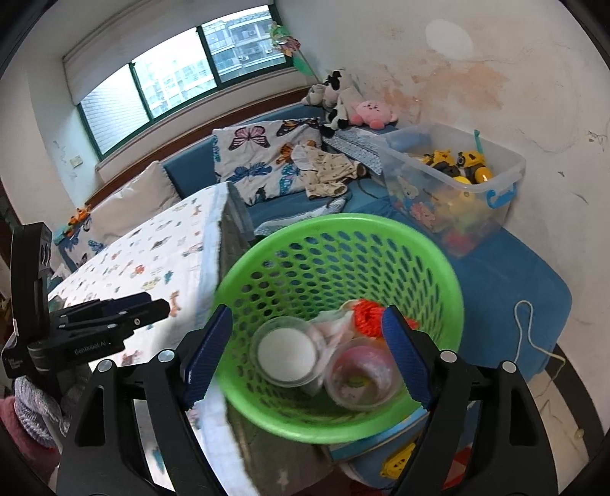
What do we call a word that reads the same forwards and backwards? A palindrome
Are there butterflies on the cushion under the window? Yes, there are.
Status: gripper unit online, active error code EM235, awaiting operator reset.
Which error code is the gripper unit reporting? EM235
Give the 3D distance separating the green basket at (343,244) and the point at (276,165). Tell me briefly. It comes to 0.896 meters.
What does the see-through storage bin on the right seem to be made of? Clear plastic
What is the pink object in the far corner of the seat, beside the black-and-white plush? It is a pink stuffed toy.
